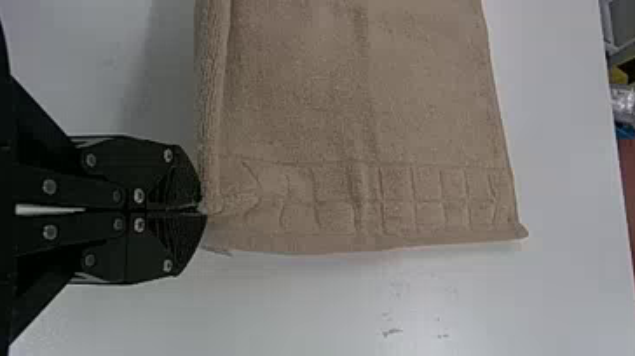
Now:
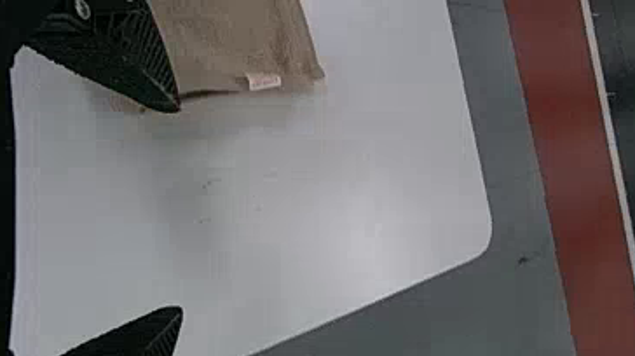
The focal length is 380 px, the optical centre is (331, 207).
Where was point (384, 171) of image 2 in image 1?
[548, 355]
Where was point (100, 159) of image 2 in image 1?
[307, 289]
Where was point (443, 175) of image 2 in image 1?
out of view
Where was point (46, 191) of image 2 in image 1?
[258, 311]
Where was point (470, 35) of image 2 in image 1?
hidden
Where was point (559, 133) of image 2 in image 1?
out of view
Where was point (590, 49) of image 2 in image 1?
out of view
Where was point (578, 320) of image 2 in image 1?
out of view
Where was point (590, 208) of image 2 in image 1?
out of view
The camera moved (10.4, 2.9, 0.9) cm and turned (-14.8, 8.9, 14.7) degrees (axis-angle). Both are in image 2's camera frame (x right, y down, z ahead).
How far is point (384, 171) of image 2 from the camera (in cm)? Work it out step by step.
In image 1: (548, 355)
Lens distortion: small
With the camera's turn undone = (548, 355) rotated by (14.8, -8.9, -14.7) degrees = (483, 200)
Shift in x = 483 − 384 = 99 px
Pixels from centre = 483 − 331 = 152 px
Depth = (focal length × move right − pixels from centre × move ahead) / shift = (380 × 10.4 − 152 × 0.9) / 99 = (3952 − 136.8) / 99 = 3815.2 / 99 = 38.5 cm
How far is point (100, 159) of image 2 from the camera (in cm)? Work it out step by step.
In image 1: (307, 289)
Lens distortion: small
With the camera's turn undone = (307, 289) rotated by (14.8, -8.9, -14.7) degrees = (257, 202)
Shift in x = 257 − 100 = 157 px
Pixels from centre = 257 − 331 = -74 px
Depth = (focal length × move right − pixels from centre × move ahead) / shift = (380 × 10.4 − (-74) × 0.9) / 157 = (3952 − (-66.6)) / 157 = 4018.6 / 157 = 25.6 cm
